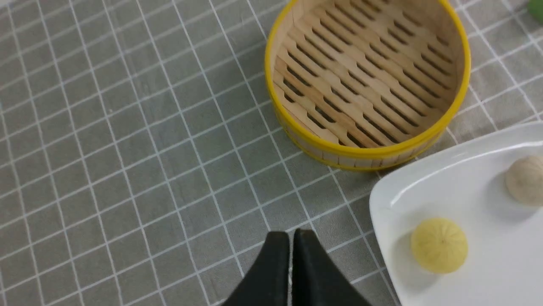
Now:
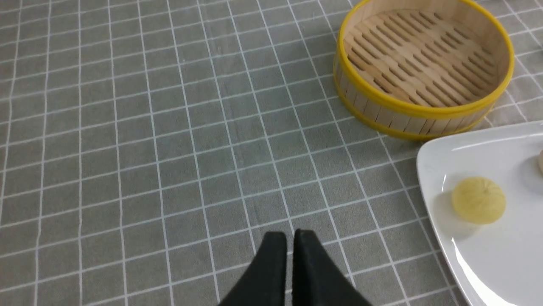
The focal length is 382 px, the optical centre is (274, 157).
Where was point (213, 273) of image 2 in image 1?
out of view
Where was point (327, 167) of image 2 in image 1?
[280, 220]
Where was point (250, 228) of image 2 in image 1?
[210, 305]
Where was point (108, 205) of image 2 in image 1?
[68, 298]
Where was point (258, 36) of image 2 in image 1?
[185, 62]
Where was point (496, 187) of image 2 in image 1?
[455, 234]
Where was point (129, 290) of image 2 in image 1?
out of view
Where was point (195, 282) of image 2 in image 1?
out of view
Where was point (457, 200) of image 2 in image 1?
[413, 252]
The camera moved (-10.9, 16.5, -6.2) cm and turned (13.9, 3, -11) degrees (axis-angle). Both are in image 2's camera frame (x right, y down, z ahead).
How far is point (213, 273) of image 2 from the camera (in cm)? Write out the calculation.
In image 1: out of view, so can't triangulate
Estimated depth ≈ 42.3 cm
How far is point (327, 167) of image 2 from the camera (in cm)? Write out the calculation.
In image 1: (280, 220)
Lens distortion: small
Without the rotation = (280, 220) rotated by (-13.9, -3, 11) degrees = (237, 319)
Parallax in y = 319 - 167 = 152 px
Pixels from centre = 319 - 157 = 162 px
Depth = (focal length × move down - pixels from centre × move ahead) / parallax = (382 × 16.5 - 162 × (-6.2)) / 152 = (6303 - (-1004.4)) / 152 = 7307.4 / 152 = 48.1 cm
